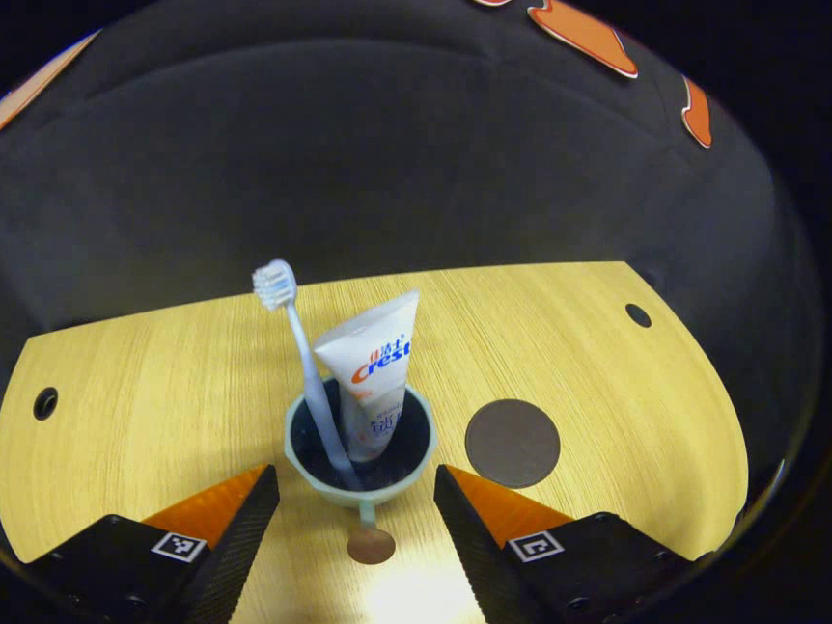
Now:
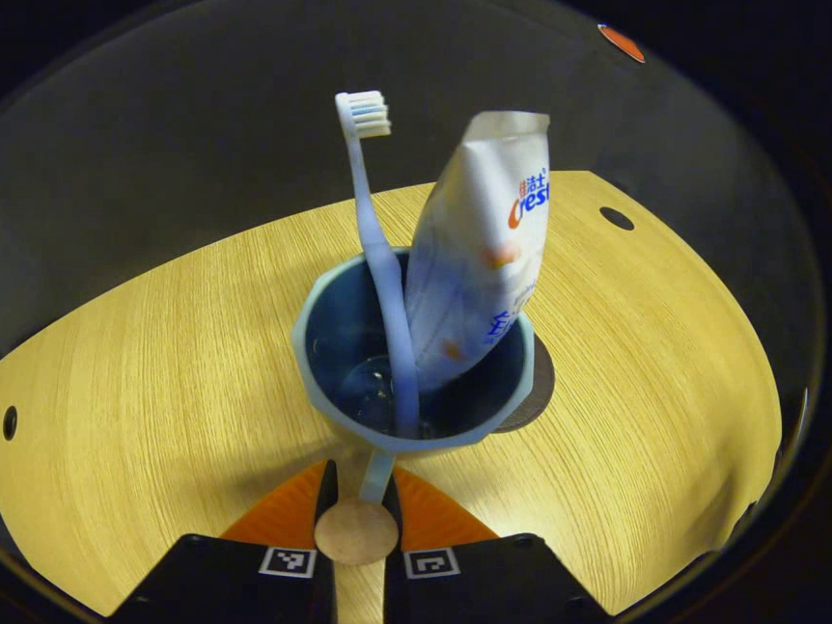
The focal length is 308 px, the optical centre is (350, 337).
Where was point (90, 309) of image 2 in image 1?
[209, 310]
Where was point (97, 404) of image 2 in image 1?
[224, 386]
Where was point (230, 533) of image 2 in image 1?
on the gripper
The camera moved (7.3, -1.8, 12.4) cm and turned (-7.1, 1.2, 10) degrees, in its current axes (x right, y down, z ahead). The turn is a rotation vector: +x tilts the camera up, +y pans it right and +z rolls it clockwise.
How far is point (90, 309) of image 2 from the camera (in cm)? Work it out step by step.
Match in image 1: (209, 310)
Lens distortion: too large to triangulate
Depth ≈ 23.4 cm
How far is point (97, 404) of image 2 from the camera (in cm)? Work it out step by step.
Match in image 1: (224, 386)
Lens distortion: too large to triangulate
Depth ≈ 17.9 cm
